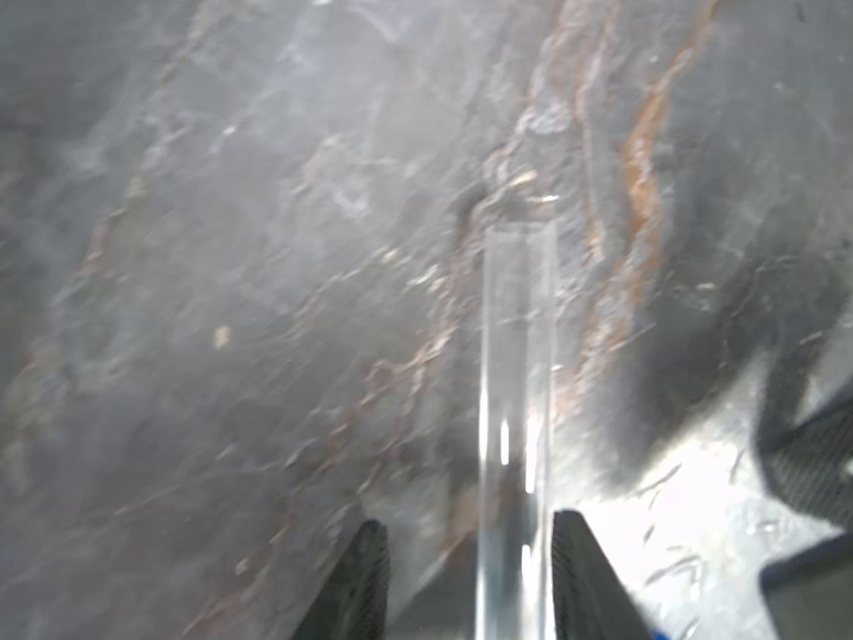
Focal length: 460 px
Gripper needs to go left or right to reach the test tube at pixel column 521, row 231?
Right
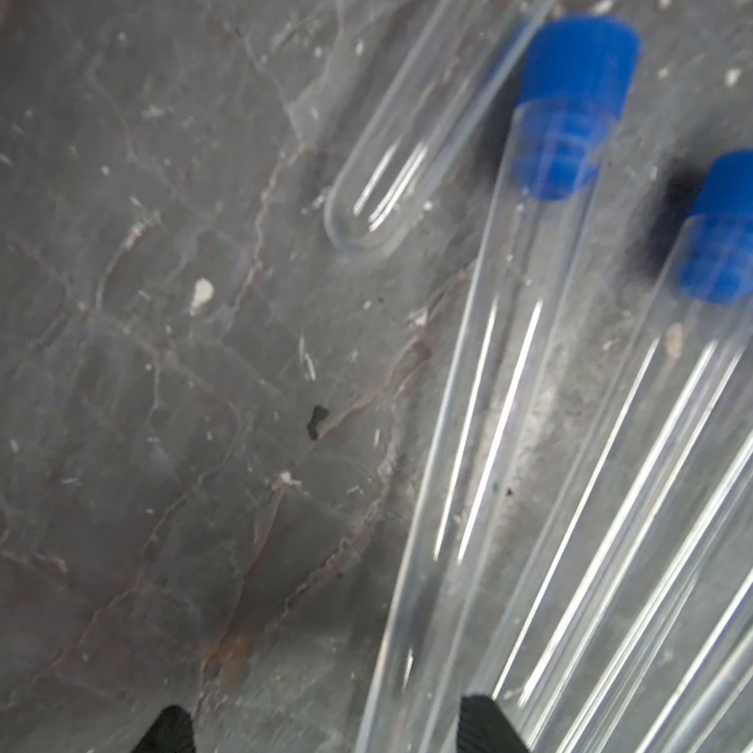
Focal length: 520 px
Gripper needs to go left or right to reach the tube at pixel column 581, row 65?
Right
